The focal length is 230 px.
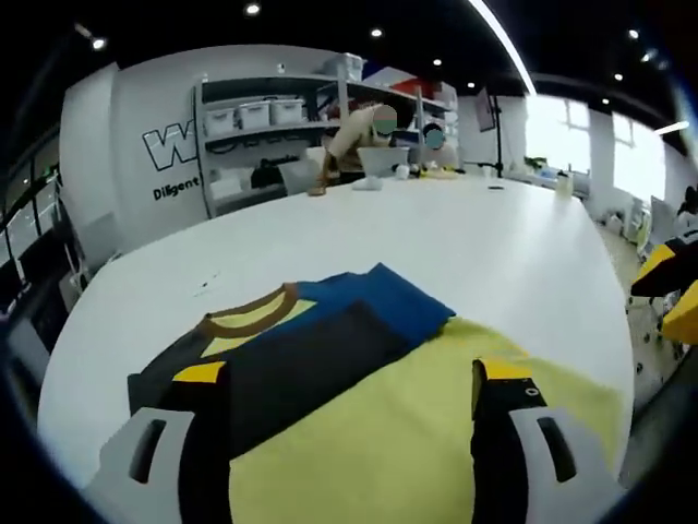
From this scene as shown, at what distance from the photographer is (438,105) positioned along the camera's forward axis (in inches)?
123.78

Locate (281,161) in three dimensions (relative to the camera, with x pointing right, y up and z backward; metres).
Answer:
(-0.859, 1.194, -2.477)

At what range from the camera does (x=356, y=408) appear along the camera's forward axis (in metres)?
0.155

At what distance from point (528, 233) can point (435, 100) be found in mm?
4874

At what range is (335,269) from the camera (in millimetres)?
362

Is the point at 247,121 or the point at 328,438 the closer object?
the point at 328,438

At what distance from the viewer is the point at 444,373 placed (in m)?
0.174

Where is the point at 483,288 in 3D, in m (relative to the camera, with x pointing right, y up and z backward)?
(0.177, -0.037, -0.280)

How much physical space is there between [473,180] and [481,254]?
1096 mm

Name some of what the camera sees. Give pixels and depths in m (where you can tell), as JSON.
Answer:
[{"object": "yellow template", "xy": [414, 437], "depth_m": 0.127}, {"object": "folded garment", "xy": [327, 344], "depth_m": 0.217}, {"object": "person", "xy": [365, 131]}, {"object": "white table", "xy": [436, 235], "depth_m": 0.460}]

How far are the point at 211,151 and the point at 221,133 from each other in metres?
0.555

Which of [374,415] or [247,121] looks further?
[247,121]

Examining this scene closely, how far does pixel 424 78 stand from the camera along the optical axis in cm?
361.3

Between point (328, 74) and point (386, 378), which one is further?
point (328, 74)

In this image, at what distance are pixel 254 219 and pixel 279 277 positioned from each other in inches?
16.87

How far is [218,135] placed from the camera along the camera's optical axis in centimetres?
142.8

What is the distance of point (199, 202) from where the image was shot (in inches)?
77.68

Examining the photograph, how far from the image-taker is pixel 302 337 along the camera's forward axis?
8.88 inches
